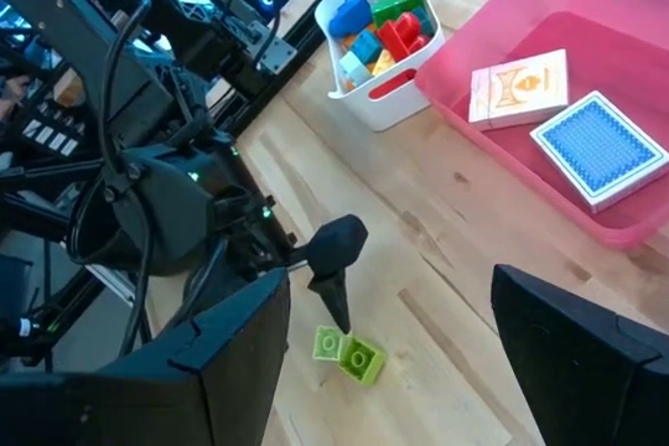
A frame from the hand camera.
Question: In a left-to-right mirrored copy of this picture, which half holds the blue square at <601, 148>: left or right?
Answer: Left.

Question: Trimming the image upward from its lower edge, which of the blue square or the green block at <361, 361> is the first to be trimmed off?
Answer: The green block.

Question: Should someone who says the blue square appears left of the gripper in the wrist camera view be corrected?
Answer: Yes.

Question: After a quarter turn clockwise of the image, which of the blue square or the green block at <361, 361> lies closer to the left edge?
Answer: The green block.

